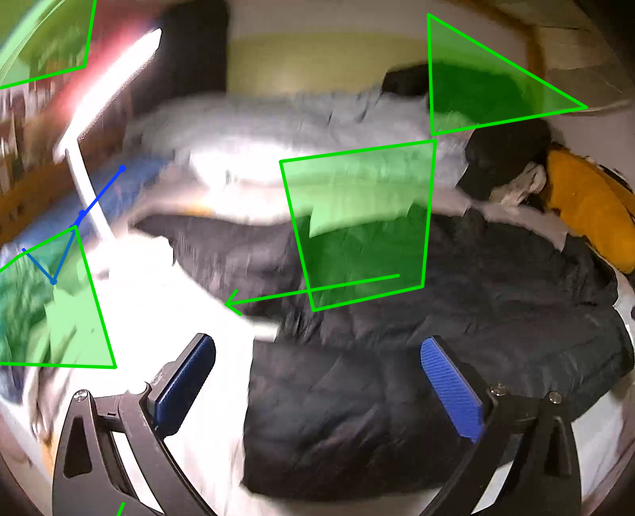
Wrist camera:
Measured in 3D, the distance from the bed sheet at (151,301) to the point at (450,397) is 36.7 cm.
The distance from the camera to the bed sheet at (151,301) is 29.5 cm.
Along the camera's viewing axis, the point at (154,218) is 47.2 cm out.
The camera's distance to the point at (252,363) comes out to 23.3 cm.
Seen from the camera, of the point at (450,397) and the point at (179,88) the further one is the point at (179,88).
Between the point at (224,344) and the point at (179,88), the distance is 108.0 cm.
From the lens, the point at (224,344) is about 25.6 cm away.
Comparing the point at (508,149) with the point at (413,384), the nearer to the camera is the point at (413,384).
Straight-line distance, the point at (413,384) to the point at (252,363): 16.3 cm.
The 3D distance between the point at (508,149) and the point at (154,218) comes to 98.0 cm.
